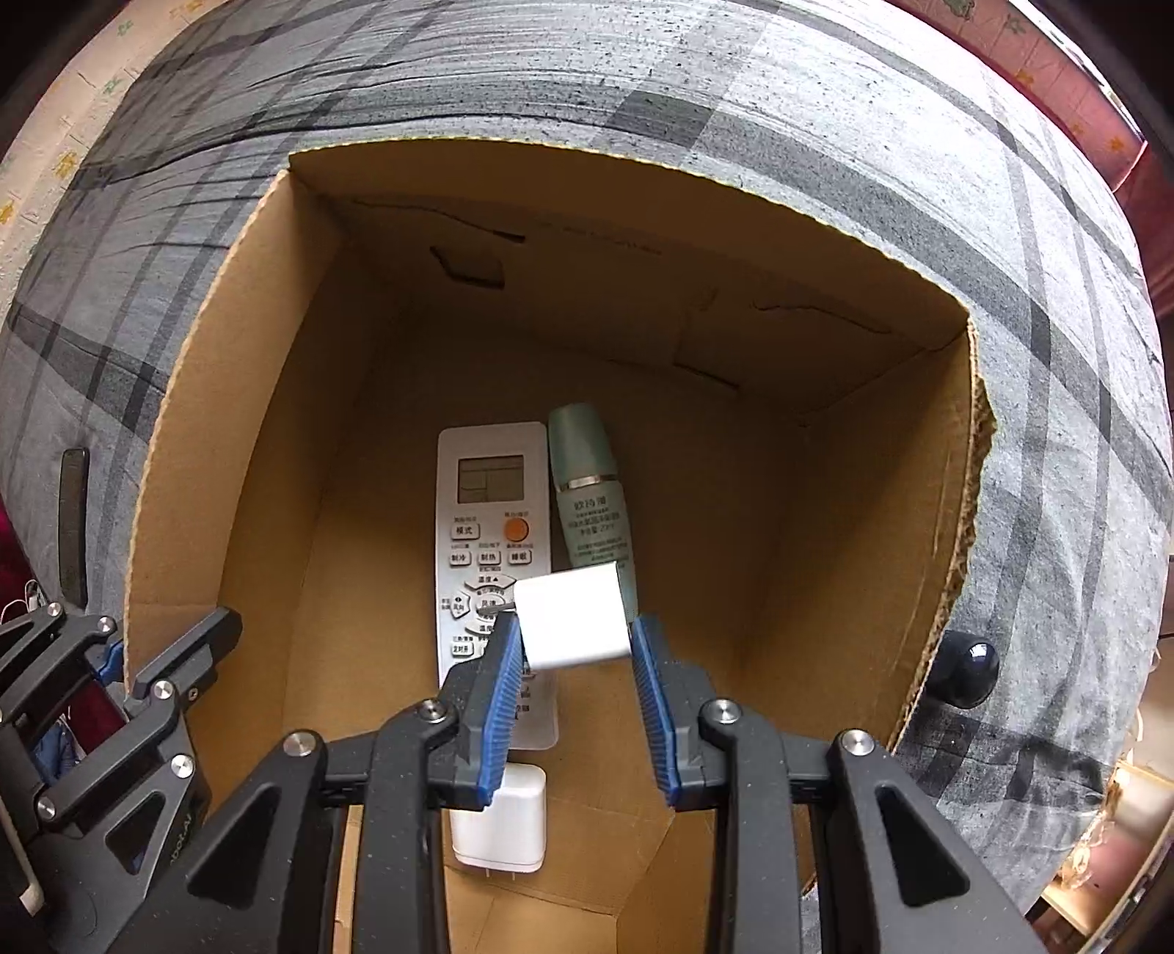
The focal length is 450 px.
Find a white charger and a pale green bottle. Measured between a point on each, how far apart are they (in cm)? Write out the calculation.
White charger: at (503, 826), depth ≈ 16.1 cm
Pale green bottle: at (591, 492), depth ≈ 17.0 cm
Gap in the image plane ≈ 15.1 cm
Depth gap = 17.0 − 16.1 = 0.9 cm
Straight-line distance = √(gap in the image plane² + depth gap²) = √(15.1² + 0.9²) = 15.1 cm
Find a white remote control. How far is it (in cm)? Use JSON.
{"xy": [489, 514], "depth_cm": 17.9}
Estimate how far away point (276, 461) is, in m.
0.153
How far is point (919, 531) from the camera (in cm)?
9.5
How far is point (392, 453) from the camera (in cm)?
19.8
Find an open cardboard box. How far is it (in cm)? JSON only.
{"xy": [844, 514], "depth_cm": 14.0}
